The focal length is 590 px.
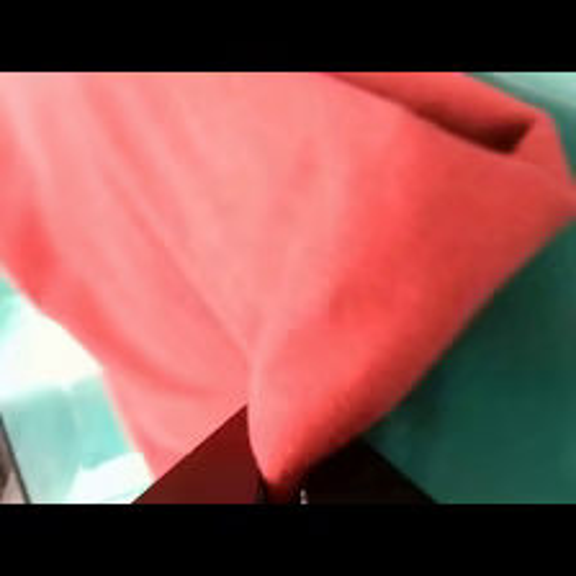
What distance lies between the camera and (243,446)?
0.417 ft

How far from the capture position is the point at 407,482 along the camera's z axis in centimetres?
10.9

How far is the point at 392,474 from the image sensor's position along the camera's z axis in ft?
0.367

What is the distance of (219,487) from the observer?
0.356 ft
